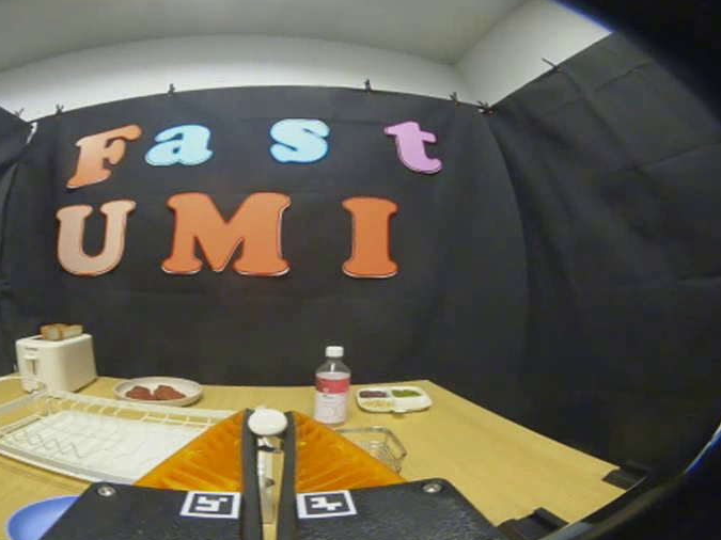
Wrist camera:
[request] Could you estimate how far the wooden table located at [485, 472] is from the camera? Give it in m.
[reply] Around 0.377 meters.
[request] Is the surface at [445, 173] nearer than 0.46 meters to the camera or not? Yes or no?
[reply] no
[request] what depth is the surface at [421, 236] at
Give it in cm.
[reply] It's about 96.9 centimeters away.
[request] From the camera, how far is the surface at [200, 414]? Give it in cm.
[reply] I'd say 44.3 centimeters.
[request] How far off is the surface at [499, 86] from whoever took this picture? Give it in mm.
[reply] Its depth is about 1193 millimeters.
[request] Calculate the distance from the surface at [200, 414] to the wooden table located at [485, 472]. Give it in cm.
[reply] My estimate is 43.1 centimeters.
